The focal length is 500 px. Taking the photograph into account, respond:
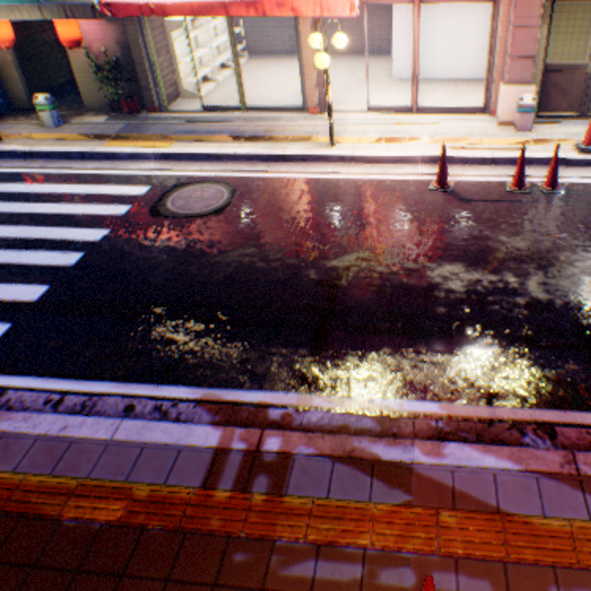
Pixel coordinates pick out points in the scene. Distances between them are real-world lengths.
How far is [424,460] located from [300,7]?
8.36 m

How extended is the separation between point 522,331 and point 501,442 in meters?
1.56

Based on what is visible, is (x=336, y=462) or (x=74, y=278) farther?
(x=74, y=278)

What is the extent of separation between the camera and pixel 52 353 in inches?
257

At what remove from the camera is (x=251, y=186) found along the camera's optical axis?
30.8ft

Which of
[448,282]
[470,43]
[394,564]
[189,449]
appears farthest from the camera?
[470,43]

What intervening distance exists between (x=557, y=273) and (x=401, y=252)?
2.17m

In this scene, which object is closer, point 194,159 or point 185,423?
point 185,423

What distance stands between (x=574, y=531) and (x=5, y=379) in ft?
19.2

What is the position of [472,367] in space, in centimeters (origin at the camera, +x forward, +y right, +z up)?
(546, 194, -77)

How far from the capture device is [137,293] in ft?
23.7

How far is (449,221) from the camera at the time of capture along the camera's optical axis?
775 cm

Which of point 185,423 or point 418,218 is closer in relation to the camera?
point 185,423

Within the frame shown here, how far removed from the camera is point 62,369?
6295 millimetres

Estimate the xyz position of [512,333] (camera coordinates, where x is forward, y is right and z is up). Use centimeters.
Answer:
(576, 257, -44)

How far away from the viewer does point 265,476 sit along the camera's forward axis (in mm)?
4651

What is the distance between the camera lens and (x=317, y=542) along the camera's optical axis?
13.7ft

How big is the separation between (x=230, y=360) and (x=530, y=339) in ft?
11.3

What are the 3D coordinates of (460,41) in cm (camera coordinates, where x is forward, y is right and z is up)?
(1216, 441, 678)

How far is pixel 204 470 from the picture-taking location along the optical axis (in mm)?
4793

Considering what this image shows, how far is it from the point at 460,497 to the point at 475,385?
137cm

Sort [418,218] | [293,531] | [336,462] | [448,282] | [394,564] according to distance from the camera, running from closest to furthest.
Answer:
[394,564], [293,531], [336,462], [448,282], [418,218]

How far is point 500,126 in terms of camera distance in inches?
395
